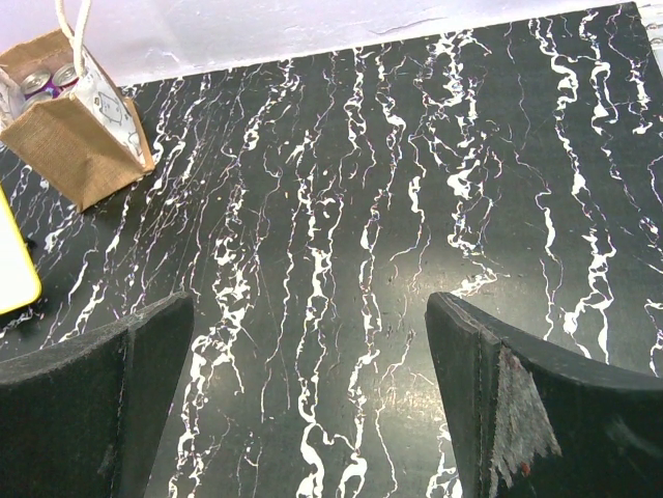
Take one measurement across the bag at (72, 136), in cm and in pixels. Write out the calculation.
True size ≈ 26.1 cm
Edges: (33, 40), (98, 199)
Size in the image = √((98 − 33)² + (199 − 40)²) = 172 px
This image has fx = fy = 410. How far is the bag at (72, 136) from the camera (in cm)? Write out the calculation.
Depth = focal length × true size ÷ size in the image = 410 × 26.1 ÷ 172 = 62.2 cm
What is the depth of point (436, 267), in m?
0.440
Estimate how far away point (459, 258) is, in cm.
43.7
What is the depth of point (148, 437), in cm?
11.3
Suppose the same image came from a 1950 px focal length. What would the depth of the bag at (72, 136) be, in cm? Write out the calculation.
Depth = focal length × true size ÷ size in the image = 1950 × 26.1 ÷ 172 = 295.9 cm
